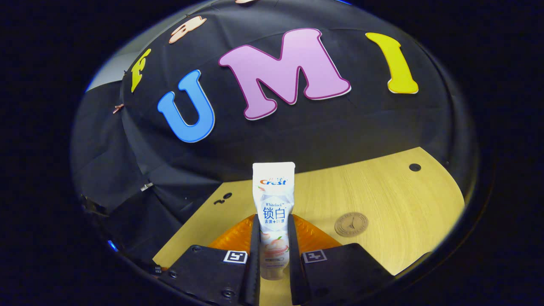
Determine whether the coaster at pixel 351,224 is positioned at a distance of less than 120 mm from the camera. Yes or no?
no
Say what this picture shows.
A gripper is at a white Crest toothpaste tube standing up in front of a wooden surface, with colourful letters on black fabric behind it.
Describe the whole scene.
A fisheye view shows a light wooden surface with a round brown disc on it and a white Crest tube upright between the gripper's dark fingers. Behind the surface hangs black fabric decorated with large letters, including a blue U, a pink M and a yellow I. The corners of the image are dark around the rounded view.
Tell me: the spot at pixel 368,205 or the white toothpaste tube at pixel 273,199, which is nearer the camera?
white toothpaste tube at pixel 273,199
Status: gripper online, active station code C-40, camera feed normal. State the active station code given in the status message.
C-40
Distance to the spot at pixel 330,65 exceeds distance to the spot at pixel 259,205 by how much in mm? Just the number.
176
